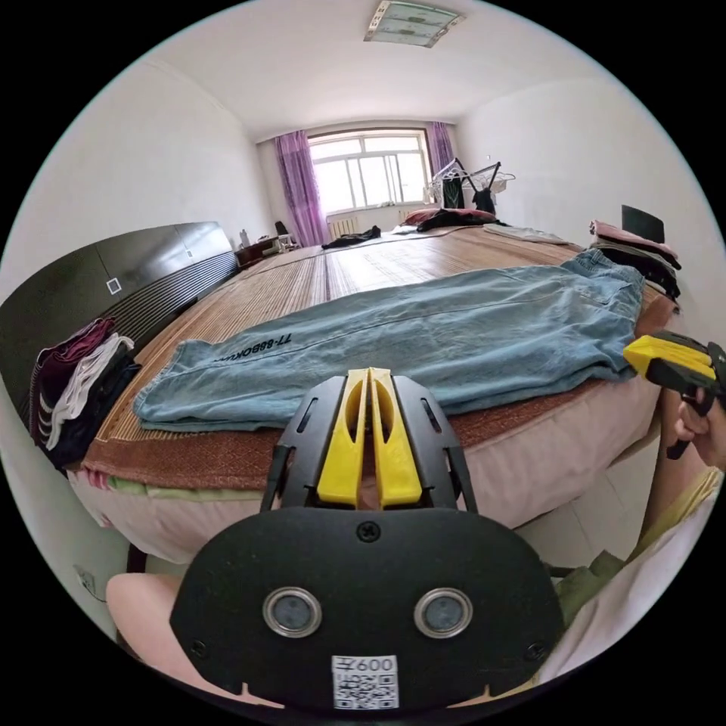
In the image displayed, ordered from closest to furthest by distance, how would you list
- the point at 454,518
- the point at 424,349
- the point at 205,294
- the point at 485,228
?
the point at 454,518 → the point at 424,349 → the point at 485,228 → the point at 205,294

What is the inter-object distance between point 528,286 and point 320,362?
54.5 centimetres

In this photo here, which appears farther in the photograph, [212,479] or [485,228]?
[485,228]

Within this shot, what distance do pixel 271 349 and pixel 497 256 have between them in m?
0.920

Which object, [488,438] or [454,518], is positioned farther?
[488,438]

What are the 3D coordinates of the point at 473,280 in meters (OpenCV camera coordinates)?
(0.271, -0.232, 0.480)

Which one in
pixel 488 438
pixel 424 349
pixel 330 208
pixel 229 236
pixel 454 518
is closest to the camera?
pixel 454 518

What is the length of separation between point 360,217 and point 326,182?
43.56 inches

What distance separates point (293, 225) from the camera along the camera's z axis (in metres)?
3.823

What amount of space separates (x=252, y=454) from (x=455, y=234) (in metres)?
1.579

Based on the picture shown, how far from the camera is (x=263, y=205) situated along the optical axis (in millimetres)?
3258

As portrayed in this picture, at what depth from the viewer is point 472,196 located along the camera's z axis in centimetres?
252.7

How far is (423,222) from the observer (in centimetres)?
151.5

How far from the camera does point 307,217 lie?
12.385 ft

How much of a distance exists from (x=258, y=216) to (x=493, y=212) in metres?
4.022

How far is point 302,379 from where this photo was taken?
302 millimetres

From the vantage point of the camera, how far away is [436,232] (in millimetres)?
1364

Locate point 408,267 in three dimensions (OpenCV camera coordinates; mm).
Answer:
(154, -382, 730)

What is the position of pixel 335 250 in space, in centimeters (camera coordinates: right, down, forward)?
(-21.3, -81.9, 132.4)

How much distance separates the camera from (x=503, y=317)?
349mm

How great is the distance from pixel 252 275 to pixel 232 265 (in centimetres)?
143.6

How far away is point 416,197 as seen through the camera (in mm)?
3830

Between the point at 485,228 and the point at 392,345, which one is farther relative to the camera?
the point at 485,228
